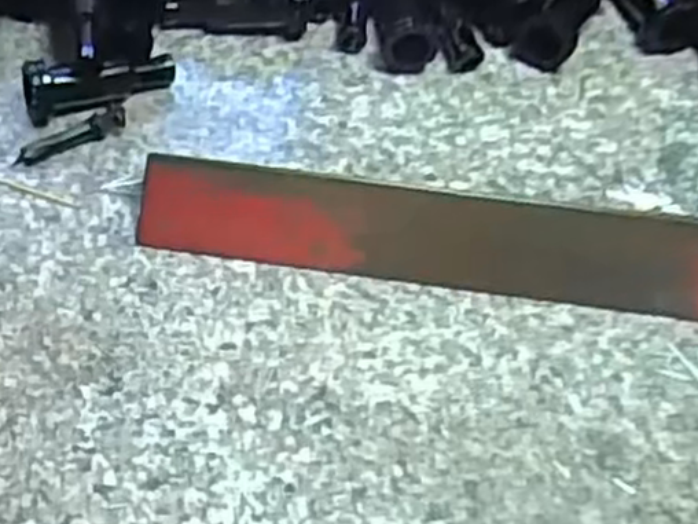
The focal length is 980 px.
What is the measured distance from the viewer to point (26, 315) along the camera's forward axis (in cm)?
35.3

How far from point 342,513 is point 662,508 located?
0.104 m

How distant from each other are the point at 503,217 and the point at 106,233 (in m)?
0.151

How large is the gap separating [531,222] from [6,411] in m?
0.210

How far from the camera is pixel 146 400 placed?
13.41 inches

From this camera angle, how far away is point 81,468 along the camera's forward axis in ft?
1.047

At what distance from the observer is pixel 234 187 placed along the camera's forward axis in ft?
1.269

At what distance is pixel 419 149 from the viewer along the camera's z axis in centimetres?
44.6

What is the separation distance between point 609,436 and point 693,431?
0.095 ft

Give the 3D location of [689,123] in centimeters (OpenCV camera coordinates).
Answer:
(13.6, -5.8, 48.4)

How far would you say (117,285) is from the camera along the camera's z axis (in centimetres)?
37.0

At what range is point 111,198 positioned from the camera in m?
0.396

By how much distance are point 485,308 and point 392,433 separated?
0.069 metres

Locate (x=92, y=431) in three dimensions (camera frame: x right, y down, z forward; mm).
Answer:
(-88, 59, 329)

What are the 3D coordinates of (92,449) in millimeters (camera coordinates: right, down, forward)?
(-87, 64, 325)

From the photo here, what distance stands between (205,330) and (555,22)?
0.729 feet

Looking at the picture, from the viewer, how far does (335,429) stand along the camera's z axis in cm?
35.0

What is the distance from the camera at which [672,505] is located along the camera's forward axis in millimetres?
361
